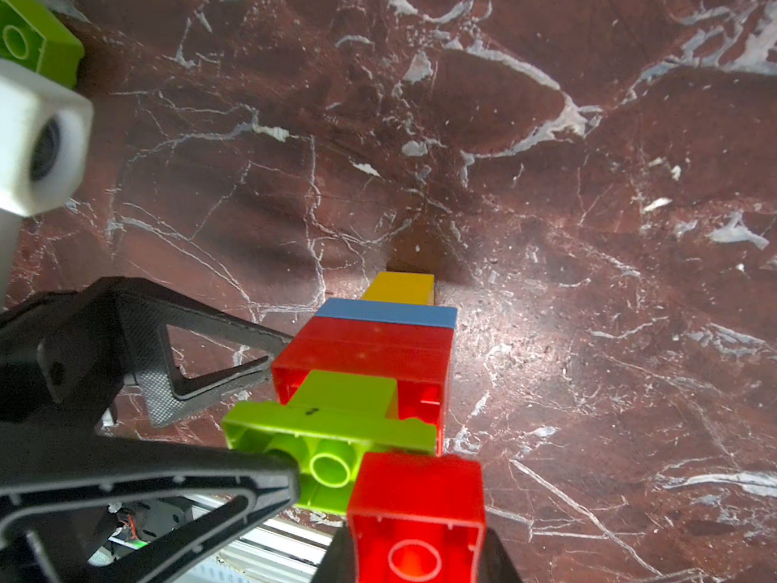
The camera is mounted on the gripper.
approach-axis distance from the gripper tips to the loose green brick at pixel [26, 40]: 16.3 cm
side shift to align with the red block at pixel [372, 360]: left 1.7 cm
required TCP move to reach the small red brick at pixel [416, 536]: left 0.0 cm, up 0.4 cm, back 0.1 cm
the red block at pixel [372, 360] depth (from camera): 14.0 cm
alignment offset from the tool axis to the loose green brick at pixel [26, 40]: left 19.4 cm, up 12.3 cm
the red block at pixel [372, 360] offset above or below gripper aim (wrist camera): up 1.5 cm
